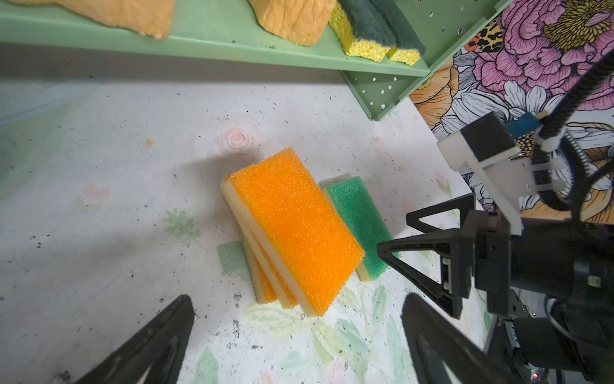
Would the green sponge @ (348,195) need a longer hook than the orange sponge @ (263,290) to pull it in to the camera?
yes
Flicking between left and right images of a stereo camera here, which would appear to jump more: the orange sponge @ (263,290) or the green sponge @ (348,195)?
the orange sponge
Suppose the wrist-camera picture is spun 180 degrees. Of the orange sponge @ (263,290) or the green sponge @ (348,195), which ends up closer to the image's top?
the orange sponge
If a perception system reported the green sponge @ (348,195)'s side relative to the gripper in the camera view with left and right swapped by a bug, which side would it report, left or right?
left
